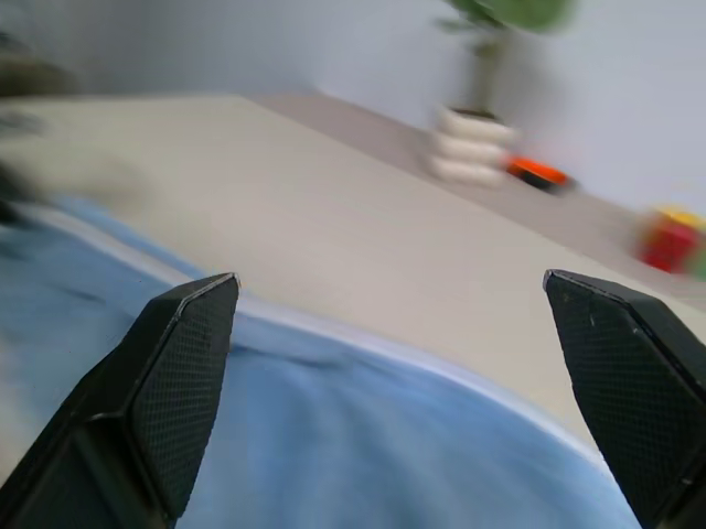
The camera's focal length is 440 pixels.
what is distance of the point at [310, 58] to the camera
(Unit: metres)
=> The depth is 0.822 metres.
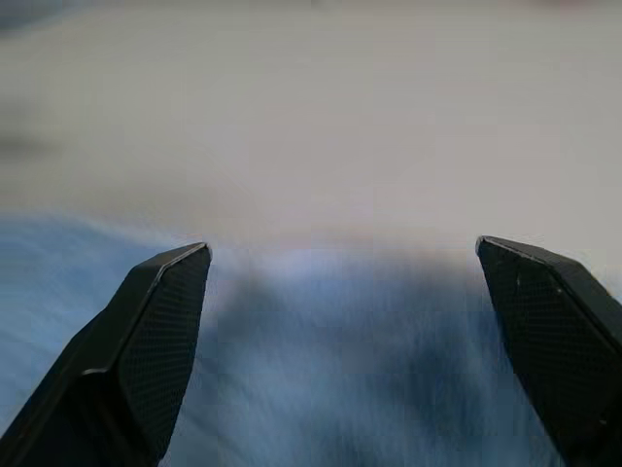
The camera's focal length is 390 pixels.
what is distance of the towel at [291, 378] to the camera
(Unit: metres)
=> The depth is 0.105 metres.
